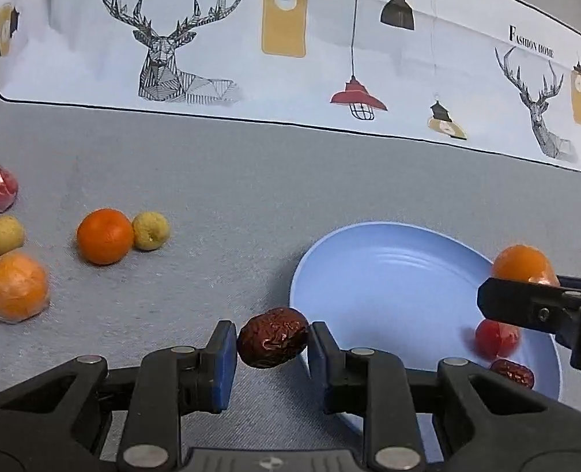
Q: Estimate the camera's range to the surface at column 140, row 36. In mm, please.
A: 473 millimetres
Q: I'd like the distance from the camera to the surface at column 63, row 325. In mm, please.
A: 219 millimetres
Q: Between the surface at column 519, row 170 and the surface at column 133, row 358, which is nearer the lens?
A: The surface at column 133, row 358
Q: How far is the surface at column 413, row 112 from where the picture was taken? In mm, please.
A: 561 millimetres
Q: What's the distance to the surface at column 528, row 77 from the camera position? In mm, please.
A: 642 millimetres
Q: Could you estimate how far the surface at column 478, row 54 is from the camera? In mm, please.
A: 603 millimetres
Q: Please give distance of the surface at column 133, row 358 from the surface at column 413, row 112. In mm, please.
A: 491 millimetres
